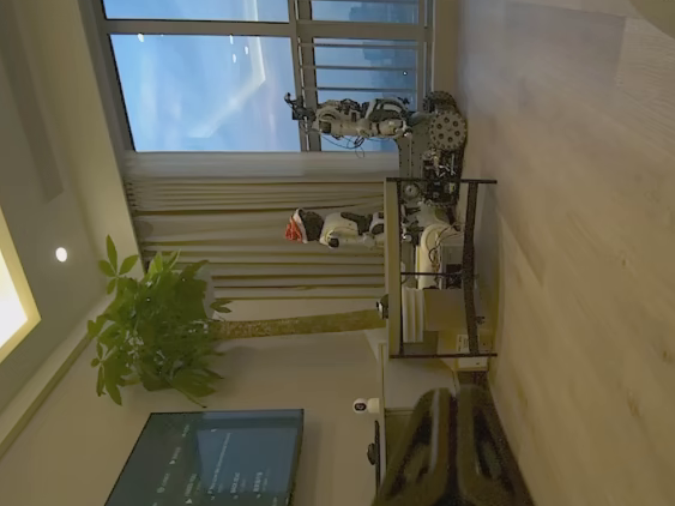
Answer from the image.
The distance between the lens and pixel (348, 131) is 3.54m.
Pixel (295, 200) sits 4.12m from the camera.
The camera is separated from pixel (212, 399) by 3.36m.
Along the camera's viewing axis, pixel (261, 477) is 2.68m out.
